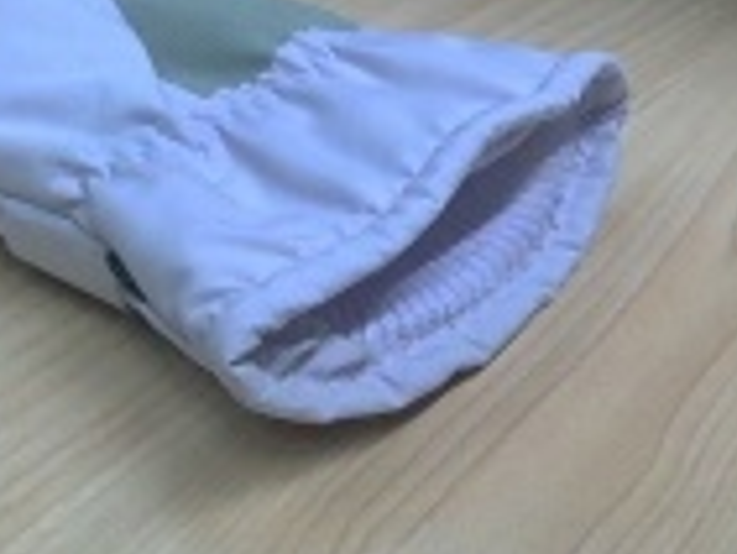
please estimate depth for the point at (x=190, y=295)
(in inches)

6.6 inches

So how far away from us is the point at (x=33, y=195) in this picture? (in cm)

20.2 centimetres

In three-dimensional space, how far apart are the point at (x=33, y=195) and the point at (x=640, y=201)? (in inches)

5.1 inches

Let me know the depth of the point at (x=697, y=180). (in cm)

25.7 centimetres

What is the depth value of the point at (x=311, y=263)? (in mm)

172 millimetres

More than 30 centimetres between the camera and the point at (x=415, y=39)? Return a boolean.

false

